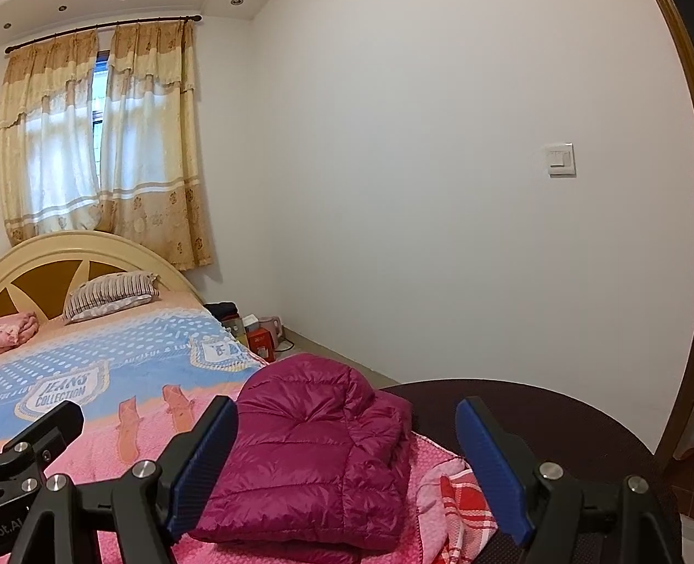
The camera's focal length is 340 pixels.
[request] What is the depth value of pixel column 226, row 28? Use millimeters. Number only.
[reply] 1893
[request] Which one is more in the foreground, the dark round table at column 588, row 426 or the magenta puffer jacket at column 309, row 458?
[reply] magenta puffer jacket
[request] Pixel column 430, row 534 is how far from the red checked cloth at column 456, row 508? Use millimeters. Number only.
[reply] 49
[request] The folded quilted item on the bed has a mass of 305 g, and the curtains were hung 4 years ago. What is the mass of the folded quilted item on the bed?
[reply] 305 g
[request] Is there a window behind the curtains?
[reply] Yes, there is.
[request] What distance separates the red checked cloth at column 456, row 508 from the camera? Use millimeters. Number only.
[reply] 290
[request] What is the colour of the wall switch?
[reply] The wall switch is white.
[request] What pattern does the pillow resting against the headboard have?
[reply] The pillow has a striped pattern.
